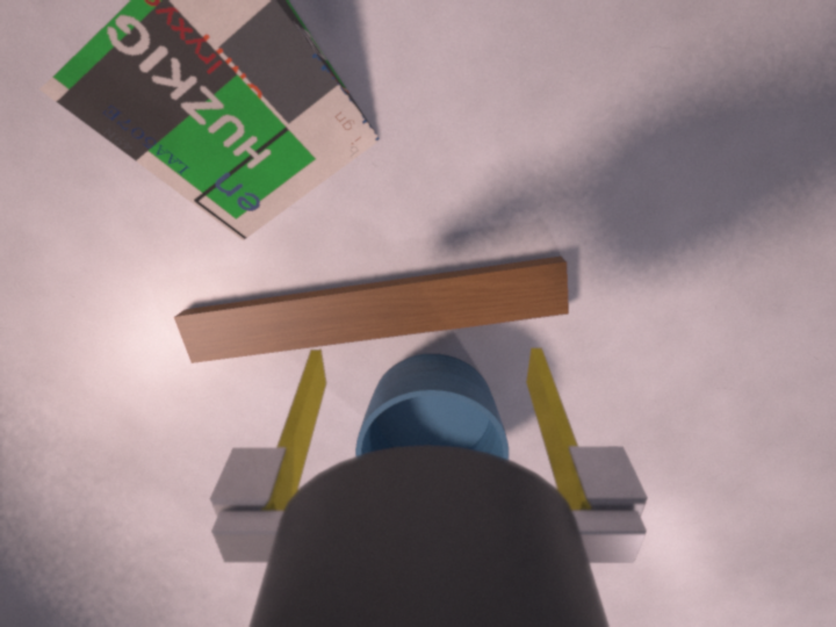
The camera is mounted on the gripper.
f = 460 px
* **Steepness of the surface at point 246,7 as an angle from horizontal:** 32 degrees
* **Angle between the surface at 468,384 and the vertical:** 4 degrees
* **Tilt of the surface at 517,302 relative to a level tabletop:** 0 degrees
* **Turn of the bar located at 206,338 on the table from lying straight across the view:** 9 degrees
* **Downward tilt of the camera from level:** 68 degrees
